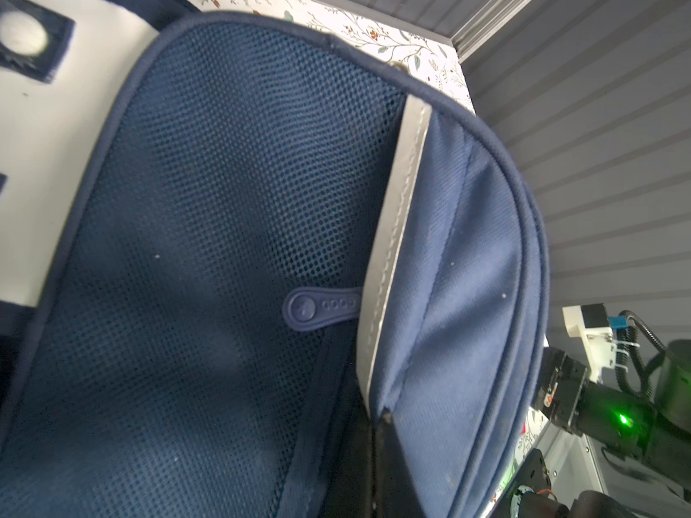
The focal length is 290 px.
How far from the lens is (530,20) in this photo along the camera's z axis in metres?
0.515

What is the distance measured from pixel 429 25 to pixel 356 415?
26.79 inches

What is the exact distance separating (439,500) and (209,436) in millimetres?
84

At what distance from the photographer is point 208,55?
10.8cm

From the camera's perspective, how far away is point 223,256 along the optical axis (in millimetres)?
109

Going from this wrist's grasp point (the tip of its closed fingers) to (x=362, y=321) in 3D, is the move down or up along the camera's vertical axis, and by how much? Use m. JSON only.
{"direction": "up", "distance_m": 0.033}

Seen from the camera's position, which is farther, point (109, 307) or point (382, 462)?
point (109, 307)

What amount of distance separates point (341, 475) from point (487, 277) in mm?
68

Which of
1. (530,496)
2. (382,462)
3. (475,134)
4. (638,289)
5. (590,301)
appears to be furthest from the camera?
(590,301)

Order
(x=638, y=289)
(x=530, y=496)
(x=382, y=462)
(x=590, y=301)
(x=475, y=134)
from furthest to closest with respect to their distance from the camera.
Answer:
(x=590, y=301)
(x=638, y=289)
(x=530, y=496)
(x=475, y=134)
(x=382, y=462)

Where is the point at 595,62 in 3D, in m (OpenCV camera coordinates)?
(0.423, -0.311, 0.452)

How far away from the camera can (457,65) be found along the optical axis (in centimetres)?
56.9

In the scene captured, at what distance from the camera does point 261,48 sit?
4.09 inches

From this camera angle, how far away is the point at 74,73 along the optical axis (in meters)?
0.131

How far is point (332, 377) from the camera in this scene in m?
0.102

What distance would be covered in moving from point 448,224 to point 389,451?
0.204 feet

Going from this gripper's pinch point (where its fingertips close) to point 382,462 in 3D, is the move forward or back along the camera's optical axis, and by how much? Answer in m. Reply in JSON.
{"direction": "back", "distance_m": 0.025}

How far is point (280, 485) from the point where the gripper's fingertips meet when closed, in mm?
40

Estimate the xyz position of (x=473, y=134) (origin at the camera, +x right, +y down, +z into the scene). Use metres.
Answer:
(0.043, -0.039, 0.093)

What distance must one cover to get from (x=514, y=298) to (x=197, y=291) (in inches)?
4.47

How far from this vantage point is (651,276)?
45.1 centimetres

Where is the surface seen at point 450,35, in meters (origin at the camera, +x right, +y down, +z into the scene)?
(0.223, -0.441, 0.593)

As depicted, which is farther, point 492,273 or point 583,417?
point 583,417

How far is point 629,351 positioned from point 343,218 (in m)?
0.372

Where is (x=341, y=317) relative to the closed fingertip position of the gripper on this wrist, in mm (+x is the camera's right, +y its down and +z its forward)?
(-9, -32, 7)

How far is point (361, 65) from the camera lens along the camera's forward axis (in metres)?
0.099

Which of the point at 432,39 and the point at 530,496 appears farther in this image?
the point at 432,39
